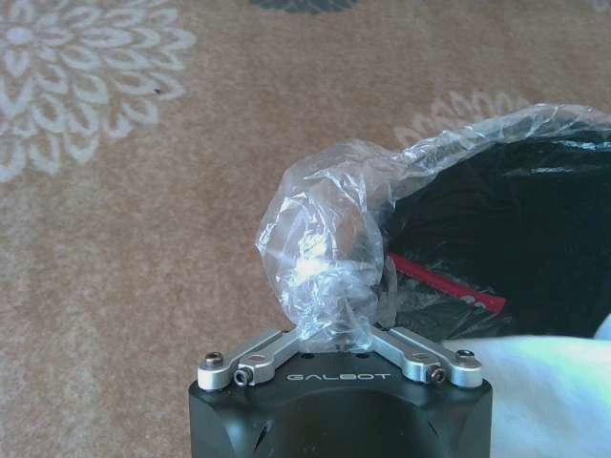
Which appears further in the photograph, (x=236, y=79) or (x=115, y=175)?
(x=236, y=79)

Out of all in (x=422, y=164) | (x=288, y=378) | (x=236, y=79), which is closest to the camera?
(x=288, y=378)

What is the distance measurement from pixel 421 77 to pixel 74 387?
647 mm

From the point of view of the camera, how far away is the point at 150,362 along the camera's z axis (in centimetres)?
40.3

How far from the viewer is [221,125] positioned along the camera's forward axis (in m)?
0.52

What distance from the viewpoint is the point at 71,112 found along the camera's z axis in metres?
0.49

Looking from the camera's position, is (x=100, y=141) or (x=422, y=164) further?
(x=100, y=141)

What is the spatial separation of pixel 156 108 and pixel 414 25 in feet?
1.55

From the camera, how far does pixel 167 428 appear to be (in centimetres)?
38.4

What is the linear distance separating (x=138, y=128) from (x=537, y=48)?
725 millimetres

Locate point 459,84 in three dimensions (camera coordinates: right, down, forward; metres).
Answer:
(0.260, -0.255, 0.636)

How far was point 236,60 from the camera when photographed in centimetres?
56.6

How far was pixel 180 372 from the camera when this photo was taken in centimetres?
40.5

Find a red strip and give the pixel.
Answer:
[445, 284]

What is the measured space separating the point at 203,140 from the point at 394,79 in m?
0.33

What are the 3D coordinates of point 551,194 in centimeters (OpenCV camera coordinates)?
(14.3, -2.4, 21.9)

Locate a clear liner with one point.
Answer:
[326, 248]

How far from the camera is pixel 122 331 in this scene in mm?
408

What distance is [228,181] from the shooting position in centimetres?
49.5
